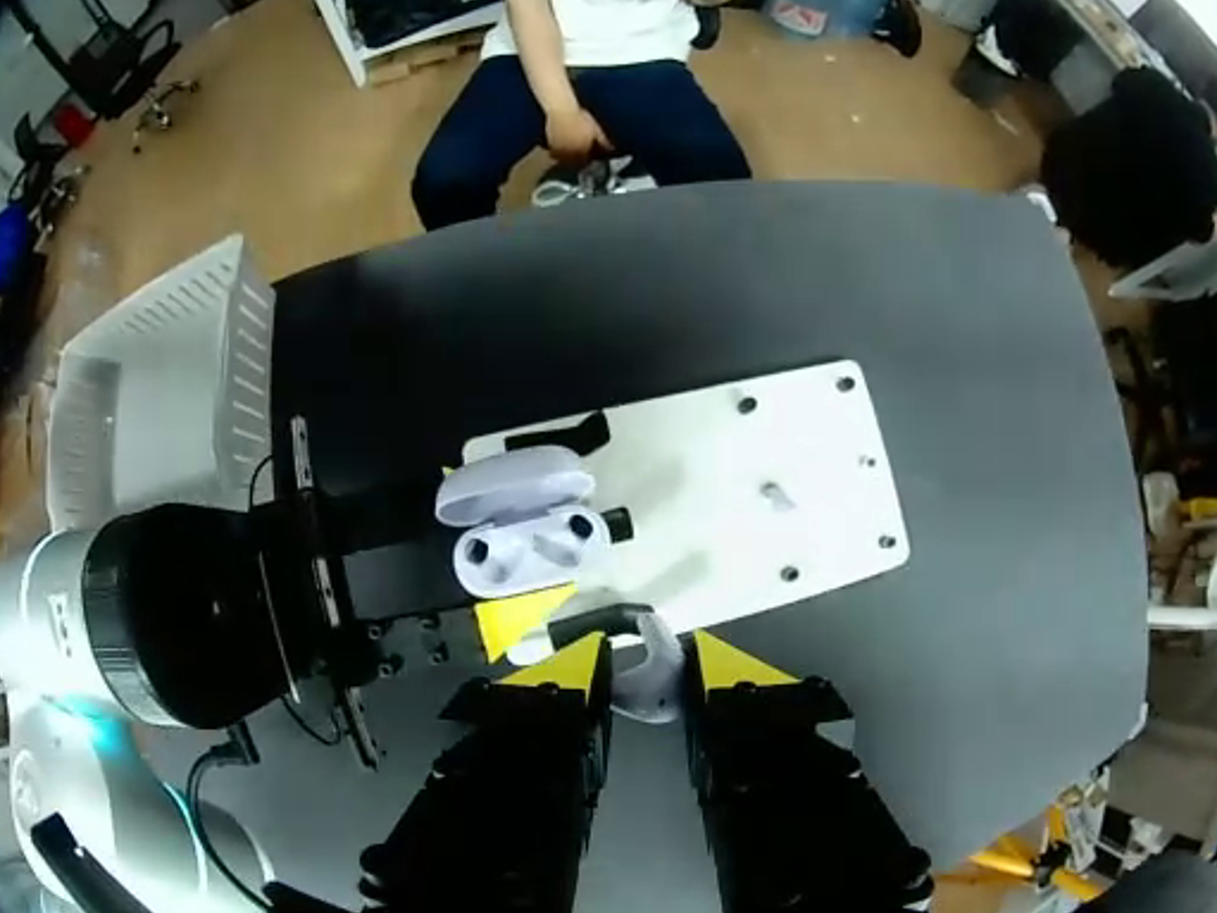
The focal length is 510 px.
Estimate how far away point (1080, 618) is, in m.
0.361
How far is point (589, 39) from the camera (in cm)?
65.2
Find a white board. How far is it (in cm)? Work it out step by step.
Location: (765, 508)
Opposite edges: (702, 389), (748, 613)
Apparent size = √((748 − 702)² + (613 − 389)²) = 229 px
True size ≈ 15.9 cm
Distance from the camera = focal length × true size ÷ apparent size = 510 × 15.9 ÷ 229 = 35.4 cm
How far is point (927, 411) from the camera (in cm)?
37.3
